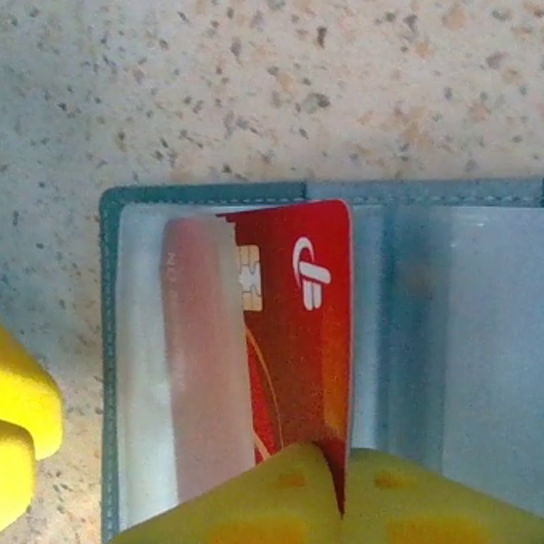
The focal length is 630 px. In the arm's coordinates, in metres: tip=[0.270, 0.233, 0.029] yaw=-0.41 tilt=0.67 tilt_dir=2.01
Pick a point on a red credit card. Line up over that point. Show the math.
Red credit card: at (301, 322)
Spot straight below the gripper: (395, 444)
Offset right in the image ≈ -0.007 m
Offset up in the image ≈ 0.023 m
Image right, in the arm's axes = (cos(yaw), sin(yaw)) = (cos(-0.41), sin(-0.41)) = (0.917, -0.399)
Image up, in the arm's axes = (-sin(yaw), cos(yaw)) = (0.399, 0.917)
Move = offset right · image right + offset up · image up = -0.007 · (0.917, -0.399) + 0.023 · (0.399, 0.917) = (0.003, 0.024) m
Goal = tip + move = (0.270, 0.233) + (0.003, 0.024) = (0.273, 0.257) m
Distance to move = √(0.003² + 0.024²) = 0.024 m
Lined up before moving (within 0.02 m)? 0.024 ≥ 0.02, so no
